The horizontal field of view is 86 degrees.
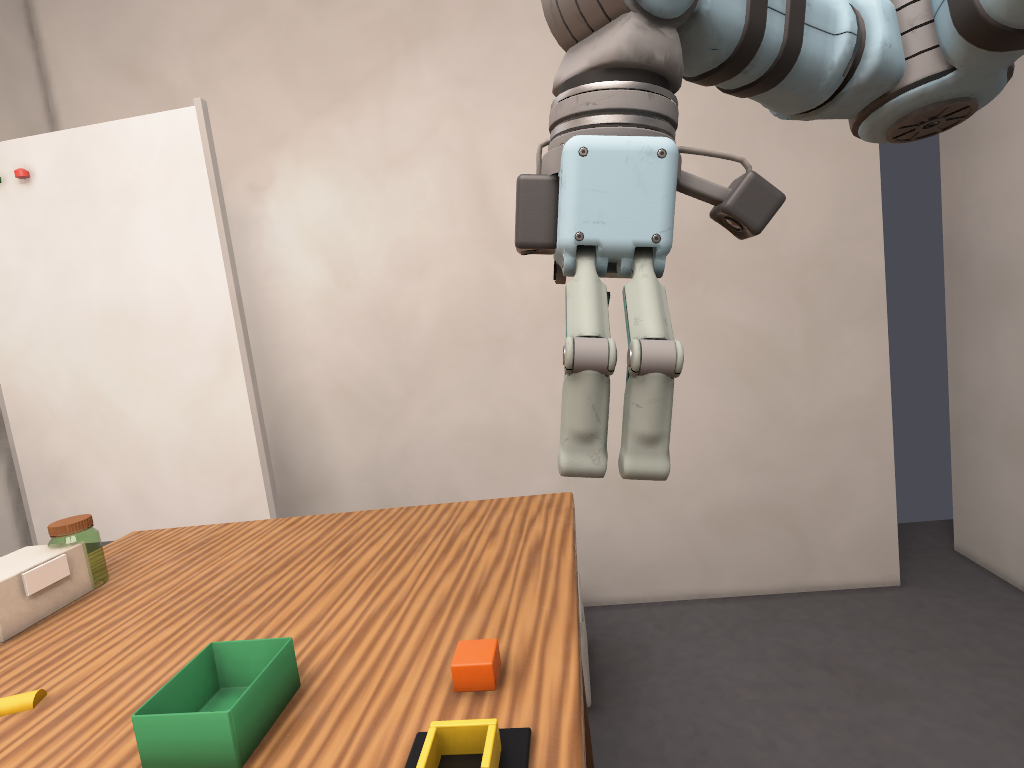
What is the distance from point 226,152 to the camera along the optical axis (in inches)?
82.21

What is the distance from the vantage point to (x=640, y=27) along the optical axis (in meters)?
0.243

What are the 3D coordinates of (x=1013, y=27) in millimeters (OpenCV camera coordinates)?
(263, -187, 286)

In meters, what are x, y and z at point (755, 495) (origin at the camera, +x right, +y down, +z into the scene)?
(0.915, 0.419, 2.053)

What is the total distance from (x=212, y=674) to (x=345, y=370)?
155.5 cm

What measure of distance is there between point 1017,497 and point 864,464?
18.91 inches

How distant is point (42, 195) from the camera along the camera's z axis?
1.691 m

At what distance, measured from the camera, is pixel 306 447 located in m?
2.206

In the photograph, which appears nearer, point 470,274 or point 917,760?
point 917,760

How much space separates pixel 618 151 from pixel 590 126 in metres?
0.024

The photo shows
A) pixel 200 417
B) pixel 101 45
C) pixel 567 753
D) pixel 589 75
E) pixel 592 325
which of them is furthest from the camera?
pixel 101 45

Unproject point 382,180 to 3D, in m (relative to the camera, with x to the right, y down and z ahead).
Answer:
(-0.484, -0.761, 2.043)

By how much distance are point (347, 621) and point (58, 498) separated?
1608 millimetres

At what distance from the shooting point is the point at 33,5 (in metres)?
2.091

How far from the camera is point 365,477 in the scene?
2.197 meters

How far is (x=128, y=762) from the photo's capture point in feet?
1.918

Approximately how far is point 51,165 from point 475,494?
1752mm

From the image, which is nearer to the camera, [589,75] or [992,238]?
[589,75]

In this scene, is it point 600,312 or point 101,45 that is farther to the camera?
point 101,45

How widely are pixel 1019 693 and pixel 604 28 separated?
204.8cm

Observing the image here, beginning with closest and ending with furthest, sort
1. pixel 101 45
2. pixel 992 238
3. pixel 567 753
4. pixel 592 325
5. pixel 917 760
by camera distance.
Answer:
pixel 592 325, pixel 567 753, pixel 917 760, pixel 992 238, pixel 101 45

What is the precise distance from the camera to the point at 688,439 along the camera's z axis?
205.1 cm

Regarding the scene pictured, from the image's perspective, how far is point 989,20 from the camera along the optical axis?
0.287 metres
